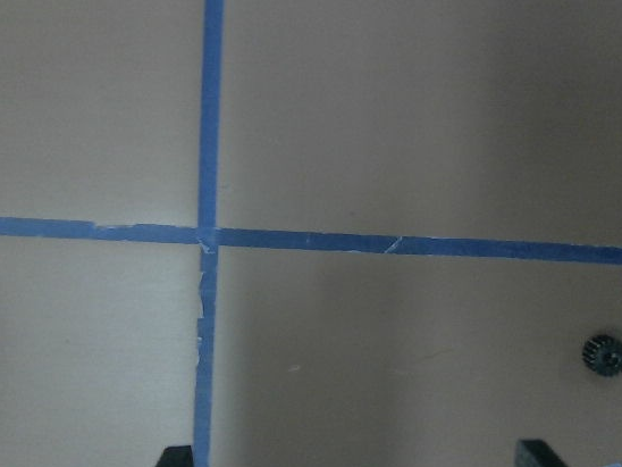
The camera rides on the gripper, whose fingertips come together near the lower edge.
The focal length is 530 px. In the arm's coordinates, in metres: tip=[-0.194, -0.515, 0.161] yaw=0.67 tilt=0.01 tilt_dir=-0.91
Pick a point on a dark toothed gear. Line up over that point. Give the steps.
Dark toothed gear: at (605, 355)
Where the gripper would land: (333, 336)
Error right in the image ≈ 0.153 m
Error up in the image ≈ -0.013 m
Image right, in the arm's axes = (cos(yaw), sin(yaw)) = (cos(0.67), sin(0.67)) = (0.784, 0.621)
Image up, in the arm's axes = (-sin(yaw), cos(yaw)) = (-0.621, 0.784)
Move = error right × image right + error up × image up = 0.153 × (0.784, 0.621) + (-0.013) × (-0.621, 0.784) = (0.128, 0.085) m
New position = tip + move = (-0.194, -0.515) + (0.128, 0.085) = (-0.066, -0.430) m
Length of the move = √(0.128² + 0.085²) = 0.154 m
Lined up to begin with (within 0.02 m)? 0.154 ≥ 0.02, so no
